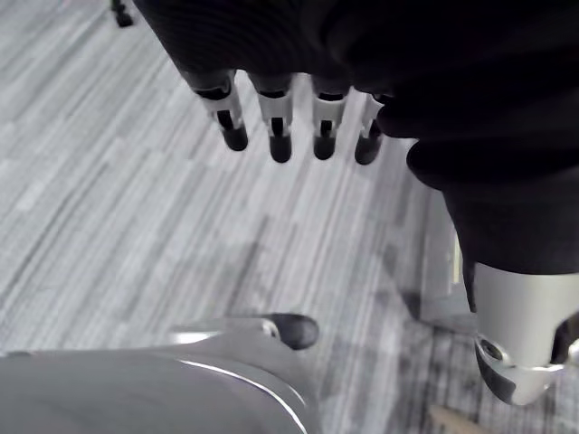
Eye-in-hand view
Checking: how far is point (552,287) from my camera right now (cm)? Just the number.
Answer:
6.2
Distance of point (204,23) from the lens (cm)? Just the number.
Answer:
7.3
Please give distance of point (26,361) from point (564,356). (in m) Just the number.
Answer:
0.228
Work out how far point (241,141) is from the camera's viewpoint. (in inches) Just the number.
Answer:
6.6
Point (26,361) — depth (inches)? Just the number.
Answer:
5.4
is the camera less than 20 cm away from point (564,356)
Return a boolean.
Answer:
True
